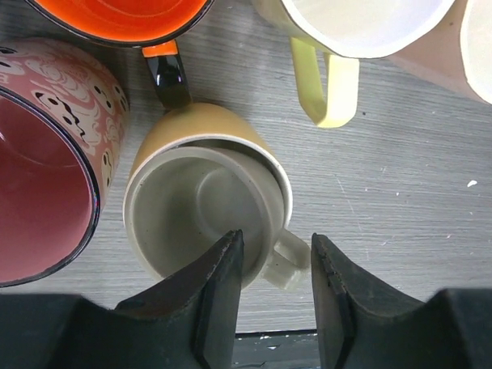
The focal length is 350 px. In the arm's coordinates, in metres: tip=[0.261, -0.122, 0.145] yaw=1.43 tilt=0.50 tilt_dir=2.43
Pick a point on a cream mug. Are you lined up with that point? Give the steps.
Cream mug: at (209, 186)
Where the gripper would land: (275, 238)
Gap right in the image ≈ -0.022 m
Gap up in the image ≈ 0.005 m
Image right, in the arm's axes = (cos(yaw), sin(yaw)) = (cos(1.43), sin(1.43)) = (0.140, 0.990)
Image up, in the arm's axes = (-sin(yaw), cos(yaw)) = (-0.990, 0.140)
Move = gap right × image right + gap up × image up = -0.022 × (0.140, 0.990) + 0.005 × (-0.990, 0.140) = (-0.008, -0.021) m
New position = tip + move = (0.261, -0.122) + (-0.008, -0.021) = (0.253, -0.143) m
Distance to move = √((-0.008)² + (-0.021)²) = 0.022 m
Lined up (within 0.02 m)? 0.022 ≥ 0.02, so no
